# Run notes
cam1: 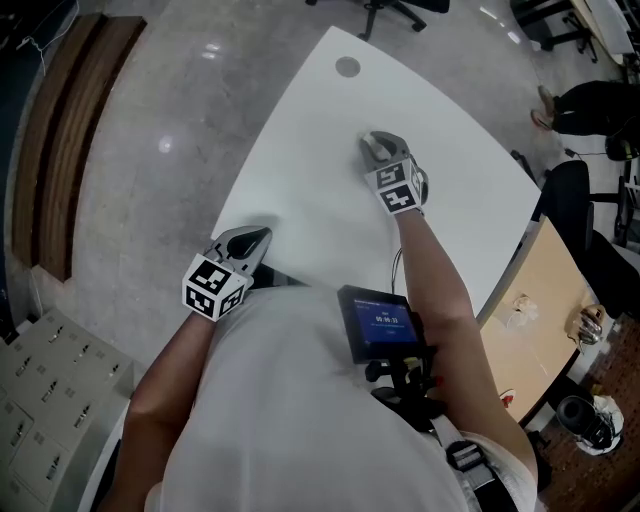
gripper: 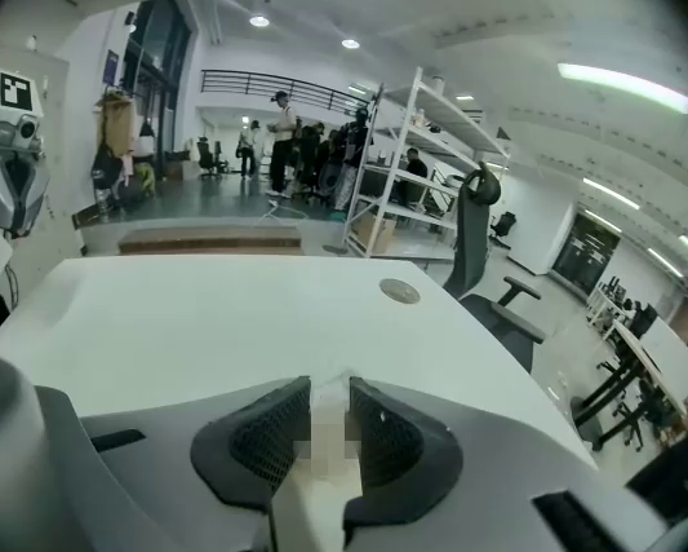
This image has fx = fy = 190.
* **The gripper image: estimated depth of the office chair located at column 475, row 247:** 85.1 cm
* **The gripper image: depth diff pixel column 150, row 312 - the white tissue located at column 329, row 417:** 2.4 cm
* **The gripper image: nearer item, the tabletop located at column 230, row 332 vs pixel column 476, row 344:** The tabletop located at column 230, row 332
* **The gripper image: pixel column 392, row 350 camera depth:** 16.7 cm
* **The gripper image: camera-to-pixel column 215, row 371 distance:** 11.0 cm
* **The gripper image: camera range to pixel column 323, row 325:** 17.7 cm
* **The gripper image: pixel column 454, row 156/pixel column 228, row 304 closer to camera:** Pixel column 228, row 304
